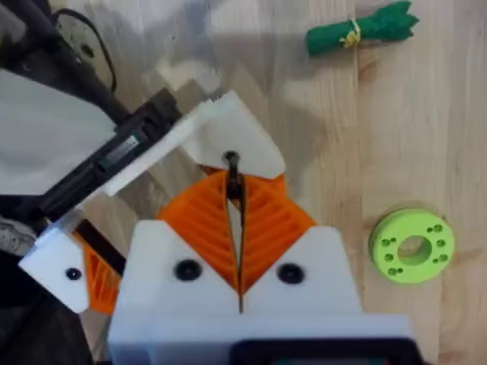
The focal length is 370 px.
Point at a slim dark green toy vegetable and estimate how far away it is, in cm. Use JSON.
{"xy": [362, 31], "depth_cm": 33.8}
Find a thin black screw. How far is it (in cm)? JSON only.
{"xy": [233, 183], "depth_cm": 18.3}
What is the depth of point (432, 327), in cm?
46.7
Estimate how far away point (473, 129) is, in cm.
38.7
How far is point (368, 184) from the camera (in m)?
0.408
